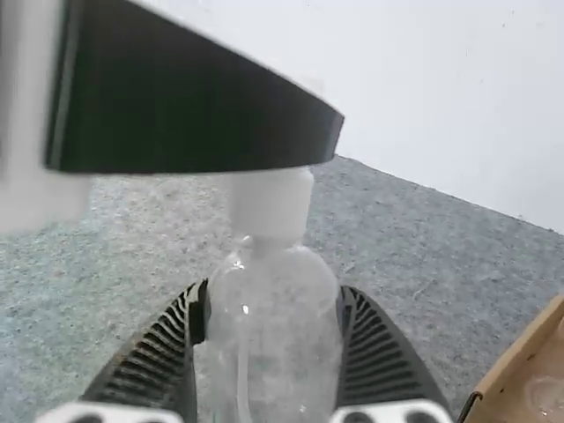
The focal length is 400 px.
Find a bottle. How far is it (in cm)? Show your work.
Position in the image: (275, 341)
Endpoints: (209, 295), (338, 295)
Size in the image = 338 - 209 = 129 px
Actual size ≈ 4.0 cm
Distance = focal length * actual size / size in the image = 400 * 4.0 / 129 = 12.4 cm
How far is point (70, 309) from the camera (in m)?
0.320
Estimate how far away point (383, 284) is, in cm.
37.1
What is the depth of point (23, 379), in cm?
27.1
